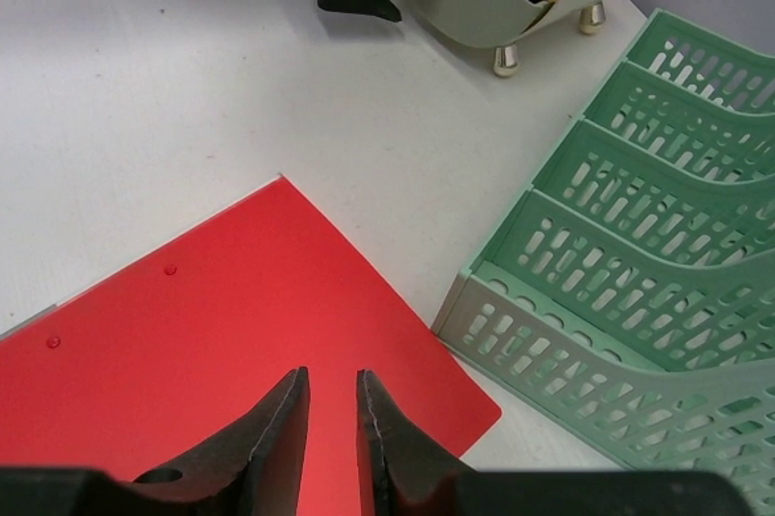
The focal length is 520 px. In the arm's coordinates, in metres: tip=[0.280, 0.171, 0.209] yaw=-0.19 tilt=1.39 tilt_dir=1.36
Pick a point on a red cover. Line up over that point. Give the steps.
Red cover: at (151, 360)
Spot straight below the gripper: (312, 500)
Error right in the picture ≈ -0.107 m
Error up in the picture ≈ 0.082 m
Picture right, in the arm's axes = (cos(yaw), sin(yaw)) = (cos(-0.19), sin(-0.19)) = (0.982, -0.189)
Picture up, in the arm's axes = (-sin(yaw), cos(yaw)) = (0.189, 0.982)
Move = error right * picture right + error up * picture up = -0.107 * (0.982, -0.189) + 0.082 * (0.189, 0.982) = (-0.090, 0.101) m
Goal = tip + move = (0.280, 0.171) + (-0.090, 0.101) = (0.190, 0.272) m
Length of the move = sqrt((-0.090)^2 + 0.101^2) = 0.135 m
Lined up to begin with (within 0.02 m)? 0.135 >= 0.02, so no
